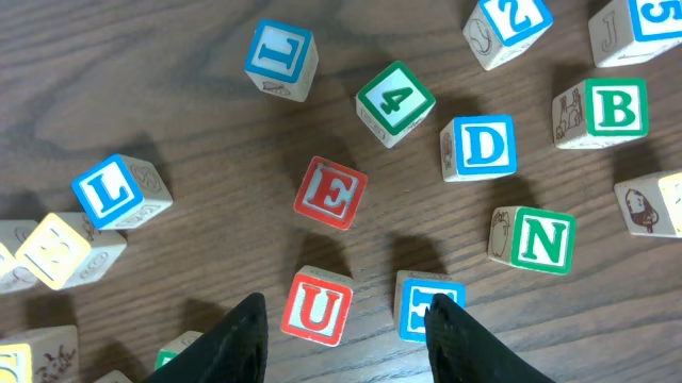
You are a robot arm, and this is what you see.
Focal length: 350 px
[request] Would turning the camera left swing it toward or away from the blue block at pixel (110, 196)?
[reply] toward
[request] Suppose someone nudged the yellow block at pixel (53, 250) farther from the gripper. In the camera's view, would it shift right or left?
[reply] left
